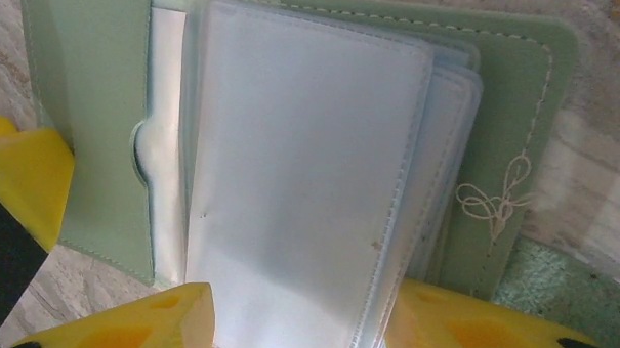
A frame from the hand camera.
Q: Nudging the thumb notch sideways with fingers on its right side in the camera's view: toward the gripper or away from the gripper?
A: Away from the gripper
Q: Would moving the gripper right in the camera's view bring it closer to the thumb notch?
A: No
